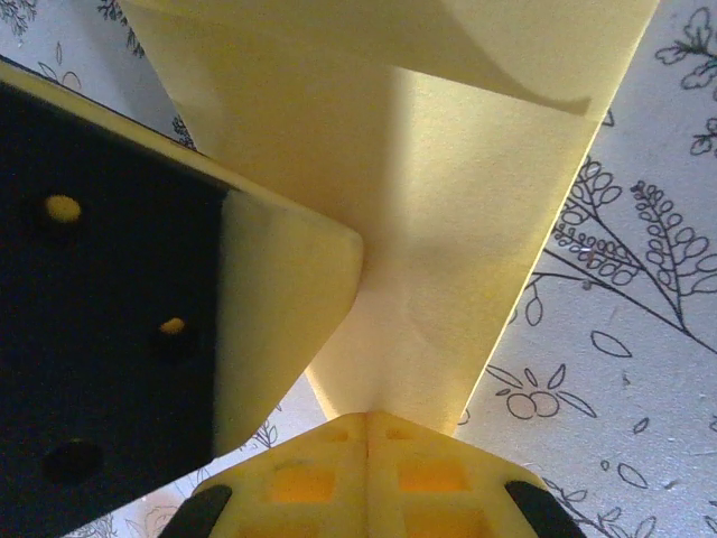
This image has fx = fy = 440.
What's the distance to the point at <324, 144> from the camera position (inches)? 3.2 inches
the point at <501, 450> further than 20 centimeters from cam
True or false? False
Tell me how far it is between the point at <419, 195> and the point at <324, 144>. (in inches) 0.8 inches
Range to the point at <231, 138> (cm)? 9.0 centimeters
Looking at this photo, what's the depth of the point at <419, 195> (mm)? 76 millimeters
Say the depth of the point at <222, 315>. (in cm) 5.1 centimeters
